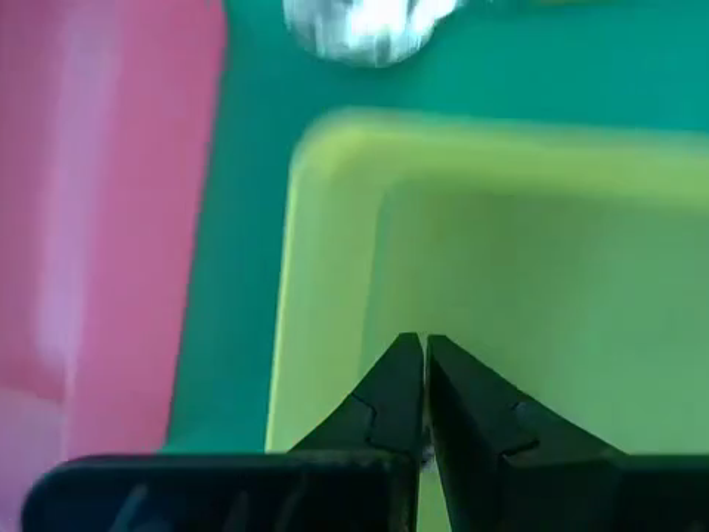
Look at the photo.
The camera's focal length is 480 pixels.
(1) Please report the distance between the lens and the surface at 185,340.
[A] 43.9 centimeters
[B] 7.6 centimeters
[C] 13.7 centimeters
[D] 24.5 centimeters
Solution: [D]
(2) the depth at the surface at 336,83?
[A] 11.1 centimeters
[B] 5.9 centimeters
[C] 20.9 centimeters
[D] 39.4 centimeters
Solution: [C]
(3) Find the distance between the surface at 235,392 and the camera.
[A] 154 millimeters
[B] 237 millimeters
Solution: [B]
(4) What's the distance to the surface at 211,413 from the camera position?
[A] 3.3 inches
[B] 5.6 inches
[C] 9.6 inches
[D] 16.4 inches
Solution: [C]
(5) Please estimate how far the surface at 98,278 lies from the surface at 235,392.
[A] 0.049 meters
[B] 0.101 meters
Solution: [B]
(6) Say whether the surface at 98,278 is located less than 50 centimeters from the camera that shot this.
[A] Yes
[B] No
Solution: [A]
